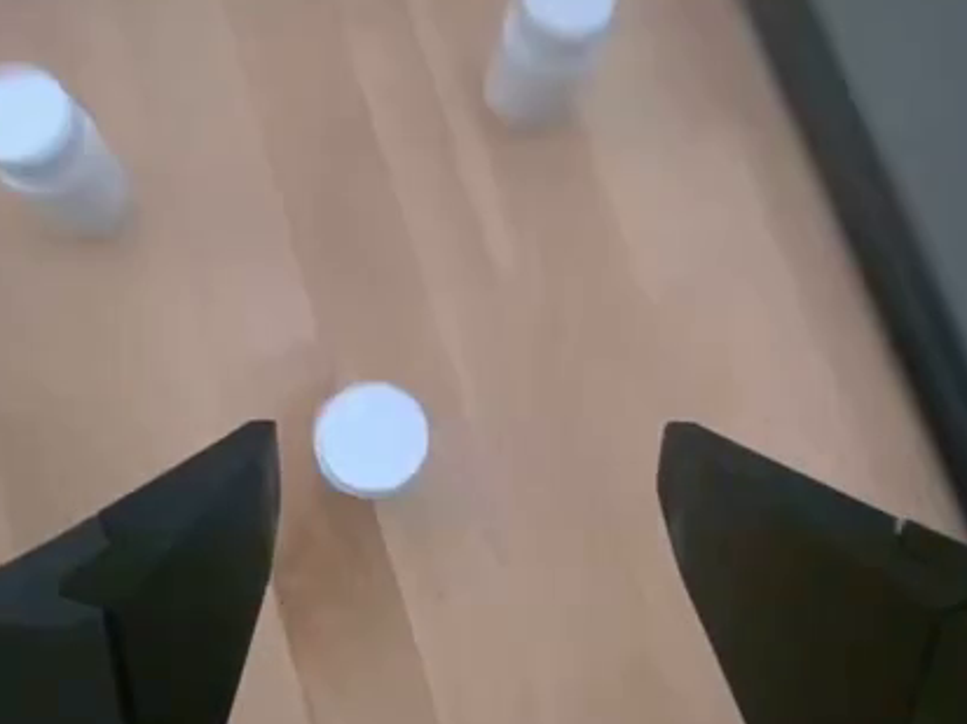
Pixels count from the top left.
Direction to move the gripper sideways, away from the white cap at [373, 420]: right.
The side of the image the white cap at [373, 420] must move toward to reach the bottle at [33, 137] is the left.
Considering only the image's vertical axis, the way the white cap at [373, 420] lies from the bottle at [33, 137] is down.
